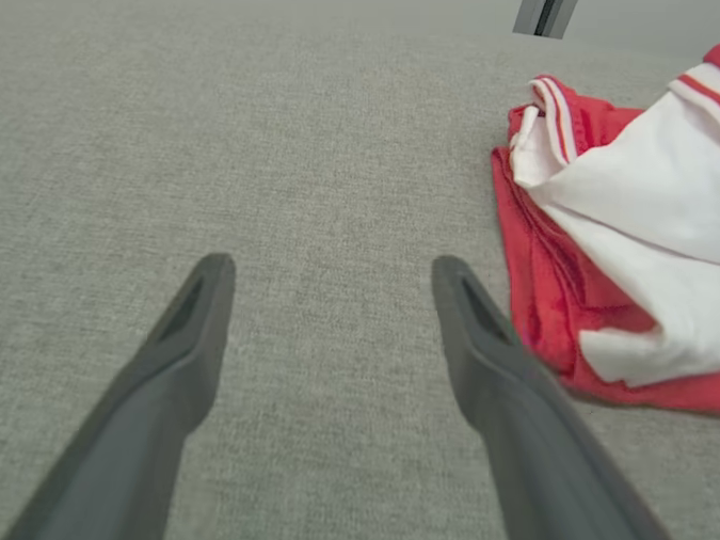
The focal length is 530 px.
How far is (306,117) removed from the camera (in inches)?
9.73

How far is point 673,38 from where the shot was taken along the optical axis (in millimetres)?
677

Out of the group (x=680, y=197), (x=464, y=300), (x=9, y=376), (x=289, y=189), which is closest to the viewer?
(x=464, y=300)

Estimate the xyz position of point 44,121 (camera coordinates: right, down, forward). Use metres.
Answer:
(-0.140, -0.066, 0.225)

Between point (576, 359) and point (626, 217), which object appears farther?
point (626, 217)

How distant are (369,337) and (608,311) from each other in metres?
0.076

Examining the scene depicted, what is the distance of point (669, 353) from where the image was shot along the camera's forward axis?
141 millimetres

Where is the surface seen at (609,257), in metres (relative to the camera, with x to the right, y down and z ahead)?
(0.077, -0.004, 0.161)

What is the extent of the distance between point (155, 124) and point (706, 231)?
0.727 feet

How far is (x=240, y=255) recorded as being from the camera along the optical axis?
0.597 ft

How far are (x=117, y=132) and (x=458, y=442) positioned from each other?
0.187 meters

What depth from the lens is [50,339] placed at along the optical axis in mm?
154

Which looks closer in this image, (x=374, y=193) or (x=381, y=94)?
(x=374, y=193)

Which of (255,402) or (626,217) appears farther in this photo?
(626,217)

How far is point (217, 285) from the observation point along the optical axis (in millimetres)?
91

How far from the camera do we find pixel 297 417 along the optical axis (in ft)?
0.482

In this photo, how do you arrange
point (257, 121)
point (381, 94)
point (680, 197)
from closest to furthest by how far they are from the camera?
point (680, 197), point (257, 121), point (381, 94)

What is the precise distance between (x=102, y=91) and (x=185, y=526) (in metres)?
0.210

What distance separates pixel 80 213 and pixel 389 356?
4.83 inches

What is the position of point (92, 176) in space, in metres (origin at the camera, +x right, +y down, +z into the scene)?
(-0.105, -0.037, 0.202)

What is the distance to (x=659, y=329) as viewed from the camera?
5.62 inches

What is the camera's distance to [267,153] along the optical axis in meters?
0.224

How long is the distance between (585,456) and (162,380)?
56mm
